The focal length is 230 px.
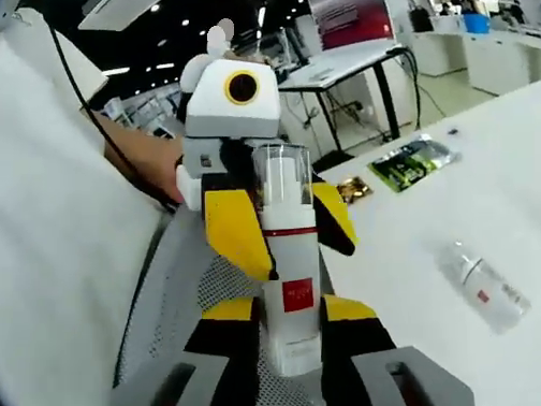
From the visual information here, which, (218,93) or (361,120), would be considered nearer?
(218,93)

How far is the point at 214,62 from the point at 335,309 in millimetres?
180

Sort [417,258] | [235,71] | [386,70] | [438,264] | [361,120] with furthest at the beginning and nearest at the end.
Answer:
[361,120] → [386,70] → [417,258] → [438,264] → [235,71]

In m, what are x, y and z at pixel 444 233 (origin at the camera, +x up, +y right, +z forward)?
(-0.040, 0.218, 0.222)

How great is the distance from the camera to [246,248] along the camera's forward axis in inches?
3.54

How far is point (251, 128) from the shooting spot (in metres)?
0.18

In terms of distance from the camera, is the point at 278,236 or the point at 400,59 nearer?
the point at 278,236

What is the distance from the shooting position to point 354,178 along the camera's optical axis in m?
0.39

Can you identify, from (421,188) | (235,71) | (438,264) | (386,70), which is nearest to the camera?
(235,71)

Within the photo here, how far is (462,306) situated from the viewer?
15.1cm

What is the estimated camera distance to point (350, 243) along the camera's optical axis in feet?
0.37

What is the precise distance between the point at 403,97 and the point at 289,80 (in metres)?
1.67

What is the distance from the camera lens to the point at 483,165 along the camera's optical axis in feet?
0.81

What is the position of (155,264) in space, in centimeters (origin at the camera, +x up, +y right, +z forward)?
(-5.3, -10.0, 17.3)

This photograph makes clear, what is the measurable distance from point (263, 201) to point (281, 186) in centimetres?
1.0

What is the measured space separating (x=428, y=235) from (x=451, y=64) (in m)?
3.79

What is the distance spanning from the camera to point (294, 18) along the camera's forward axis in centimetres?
377.1

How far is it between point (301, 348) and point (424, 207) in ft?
0.91

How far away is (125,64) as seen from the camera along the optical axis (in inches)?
128.06

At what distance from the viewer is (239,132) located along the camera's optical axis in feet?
0.58

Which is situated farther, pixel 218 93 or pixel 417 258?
pixel 417 258

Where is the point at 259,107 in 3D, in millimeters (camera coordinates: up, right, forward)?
(76, -10, 170)

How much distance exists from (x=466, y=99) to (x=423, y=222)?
2660 mm
